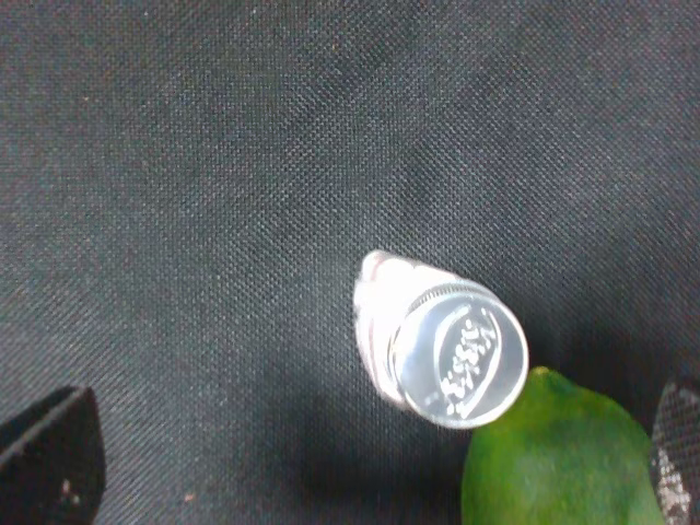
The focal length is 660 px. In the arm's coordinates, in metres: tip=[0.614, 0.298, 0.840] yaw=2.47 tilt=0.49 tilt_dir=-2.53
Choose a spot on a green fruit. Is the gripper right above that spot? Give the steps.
Green fruit: pixel (562, 459)
Spot straight below the gripper: (323, 375)
Offset right in the picture ≈ 0.052 m
Offset up in the picture ≈ -0.016 m
Picture right, in the arm's axes = (cos(yaw), sin(yaw)) = (cos(2.47), sin(2.47)) = (-0.783, 0.622)
Picture up, in the arm's axes = (-sin(yaw), cos(yaw)) = (-0.622, -0.783)
Move = offset right × picture right + offset up × picture up = 0.052 × (-0.783, 0.622) + (-0.016) × (-0.622, -0.783) = (-0.031, 0.045) m
New position = tip + move = (0.614, 0.298) + (-0.031, 0.045) = (0.583, 0.343) m
Length of the move = √((-0.031)² + 0.045²) = 0.055 m
Lined up (within 0.02 m)? 0.055 ≥ 0.02, so no
